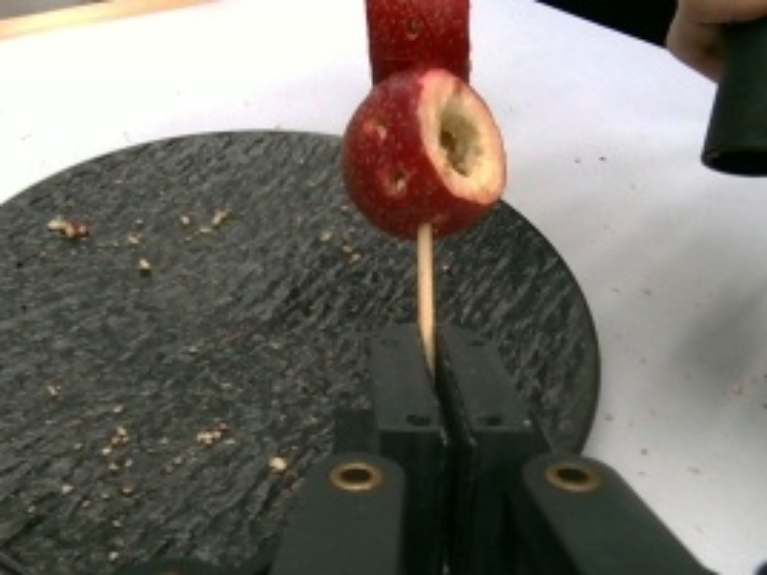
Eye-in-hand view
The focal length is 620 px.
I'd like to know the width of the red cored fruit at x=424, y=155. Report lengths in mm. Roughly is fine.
26 millimeters

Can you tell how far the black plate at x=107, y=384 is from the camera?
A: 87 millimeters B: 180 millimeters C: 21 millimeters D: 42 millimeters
B

